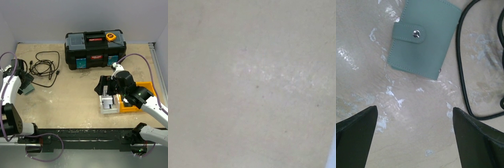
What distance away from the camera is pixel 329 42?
33.4 centimetres

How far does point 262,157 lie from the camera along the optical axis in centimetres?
35.1

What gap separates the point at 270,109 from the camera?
354 mm

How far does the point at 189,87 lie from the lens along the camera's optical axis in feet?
1.329

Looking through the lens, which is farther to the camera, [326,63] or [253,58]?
[253,58]

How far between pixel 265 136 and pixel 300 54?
0.091 m

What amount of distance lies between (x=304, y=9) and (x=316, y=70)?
6.3 cm

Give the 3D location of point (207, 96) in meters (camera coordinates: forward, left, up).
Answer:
(0.392, 0.050, -0.014)

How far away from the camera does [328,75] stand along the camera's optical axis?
330 millimetres

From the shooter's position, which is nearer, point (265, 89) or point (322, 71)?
point (322, 71)

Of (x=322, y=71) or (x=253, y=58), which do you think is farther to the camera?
(x=253, y=58)

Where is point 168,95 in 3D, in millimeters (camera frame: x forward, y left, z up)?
(418, 100, -14)

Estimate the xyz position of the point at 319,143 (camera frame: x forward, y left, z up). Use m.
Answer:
(0.326, -0.065, -0.058)

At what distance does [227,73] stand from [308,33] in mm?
98

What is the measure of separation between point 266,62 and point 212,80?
0.068 meters

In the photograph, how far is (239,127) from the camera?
1.208 ft

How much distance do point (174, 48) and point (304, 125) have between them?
0.187m

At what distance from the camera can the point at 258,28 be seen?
37.2cm

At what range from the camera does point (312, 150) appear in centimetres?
32.8

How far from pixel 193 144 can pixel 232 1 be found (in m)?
0.167

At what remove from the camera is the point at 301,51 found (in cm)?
34.6
